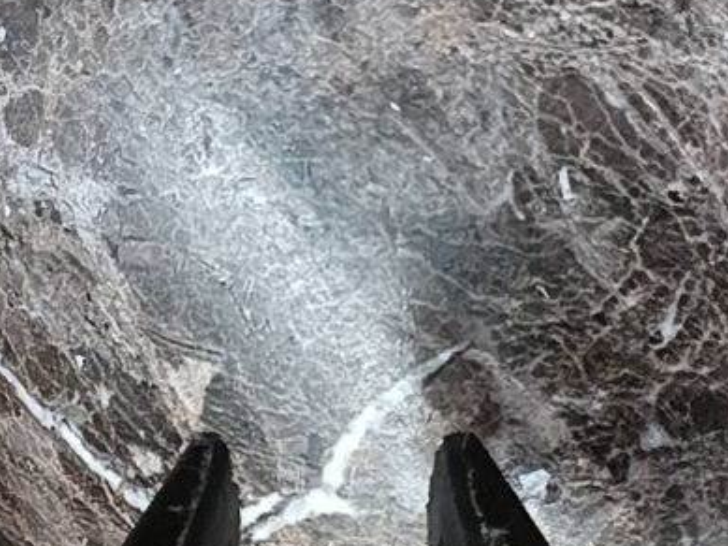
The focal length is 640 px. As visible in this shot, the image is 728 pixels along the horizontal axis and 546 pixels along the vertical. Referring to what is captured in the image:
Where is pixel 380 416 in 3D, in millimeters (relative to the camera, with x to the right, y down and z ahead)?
(4, 29, 128)

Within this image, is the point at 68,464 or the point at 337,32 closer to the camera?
the point at 337,32

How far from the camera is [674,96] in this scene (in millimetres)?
100

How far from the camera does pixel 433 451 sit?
0.412 feet

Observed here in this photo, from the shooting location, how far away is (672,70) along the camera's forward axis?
99 mm

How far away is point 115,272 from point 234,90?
5.4 centimetres

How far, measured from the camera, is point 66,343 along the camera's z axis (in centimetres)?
15.7

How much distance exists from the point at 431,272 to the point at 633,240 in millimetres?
38

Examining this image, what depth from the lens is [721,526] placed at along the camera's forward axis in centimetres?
10.7

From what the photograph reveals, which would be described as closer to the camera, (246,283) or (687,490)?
(687,490)

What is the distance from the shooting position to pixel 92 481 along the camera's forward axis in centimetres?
16.2

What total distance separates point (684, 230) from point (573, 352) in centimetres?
3.0

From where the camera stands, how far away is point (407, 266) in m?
0.122

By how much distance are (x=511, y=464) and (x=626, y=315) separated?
3.7cm

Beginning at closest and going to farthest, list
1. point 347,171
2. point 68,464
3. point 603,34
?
1. point 603,34
2. point 347,171
3. point 68,464

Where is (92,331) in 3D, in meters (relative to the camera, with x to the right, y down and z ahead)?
(-0.069, 0.015, 0.153)

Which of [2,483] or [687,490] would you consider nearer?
[687,490]

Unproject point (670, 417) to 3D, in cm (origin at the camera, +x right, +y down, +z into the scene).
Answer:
(5.7, 2.7, 10.8)

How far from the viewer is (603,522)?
115mm

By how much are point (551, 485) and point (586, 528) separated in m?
0.012

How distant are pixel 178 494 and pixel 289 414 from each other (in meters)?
0.073

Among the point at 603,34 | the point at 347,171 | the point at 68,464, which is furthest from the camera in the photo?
the point at 68,464

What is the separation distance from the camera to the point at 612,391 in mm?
111
